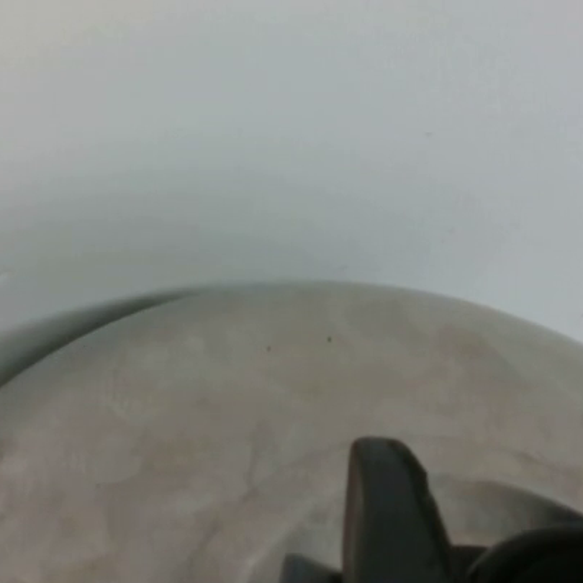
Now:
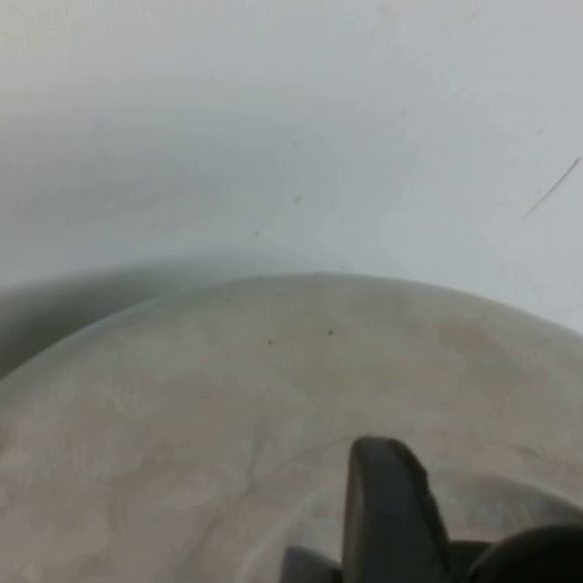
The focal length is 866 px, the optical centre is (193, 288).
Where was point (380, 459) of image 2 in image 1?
on the gripper
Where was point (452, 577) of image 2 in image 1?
on the gripper
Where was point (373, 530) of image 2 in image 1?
on the gripper
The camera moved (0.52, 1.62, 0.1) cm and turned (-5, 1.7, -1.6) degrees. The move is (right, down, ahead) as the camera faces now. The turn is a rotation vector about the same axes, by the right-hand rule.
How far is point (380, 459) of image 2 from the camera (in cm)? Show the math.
In image 1: it moves with the camera, so can't triangulate
Estimated depth ≈ 10.4 cm
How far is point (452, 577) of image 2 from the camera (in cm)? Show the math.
In image 1: it moves with the camera, so can't triangulate
Estimated depth ≈ 8.1 cm
